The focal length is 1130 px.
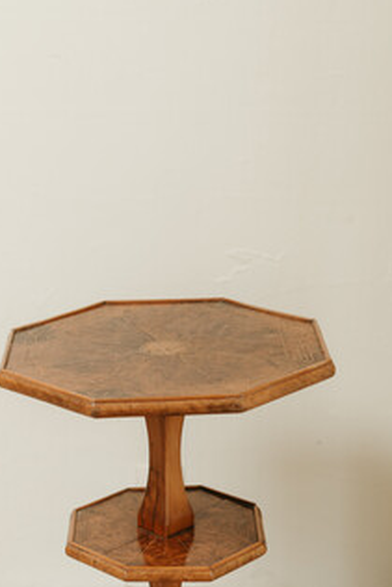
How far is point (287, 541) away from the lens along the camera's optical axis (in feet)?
8.01

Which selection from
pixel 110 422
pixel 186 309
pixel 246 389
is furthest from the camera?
pixel 110 422

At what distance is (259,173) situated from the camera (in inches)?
89.3

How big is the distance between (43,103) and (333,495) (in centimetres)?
102

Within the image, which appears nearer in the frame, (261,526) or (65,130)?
(261,526)

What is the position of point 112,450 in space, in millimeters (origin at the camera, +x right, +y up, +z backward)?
(-178, -335, -2400)

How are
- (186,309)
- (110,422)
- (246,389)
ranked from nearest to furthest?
(246,389) < (186,309) < (110,422)

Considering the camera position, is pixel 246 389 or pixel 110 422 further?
pixel 110 422

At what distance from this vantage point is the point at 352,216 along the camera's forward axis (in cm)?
229

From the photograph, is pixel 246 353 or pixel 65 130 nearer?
pixel 246 353

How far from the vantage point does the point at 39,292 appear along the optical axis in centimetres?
232

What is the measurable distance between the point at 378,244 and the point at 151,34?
2.01 ft

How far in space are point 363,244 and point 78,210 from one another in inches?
22.8

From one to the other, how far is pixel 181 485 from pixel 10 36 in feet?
3.13

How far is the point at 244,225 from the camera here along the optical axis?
90.3 inches

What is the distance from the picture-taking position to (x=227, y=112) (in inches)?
88.3

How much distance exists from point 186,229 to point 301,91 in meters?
0.35

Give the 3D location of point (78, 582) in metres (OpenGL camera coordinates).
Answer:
(-0.26, -0.64, -2.47)

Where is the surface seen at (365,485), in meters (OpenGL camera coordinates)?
(0.36, -0.41, -2.42)

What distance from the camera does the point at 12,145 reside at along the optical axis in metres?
2.26

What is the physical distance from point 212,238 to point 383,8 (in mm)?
552

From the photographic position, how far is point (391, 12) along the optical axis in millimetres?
2194

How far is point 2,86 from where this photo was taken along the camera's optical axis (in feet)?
7.34
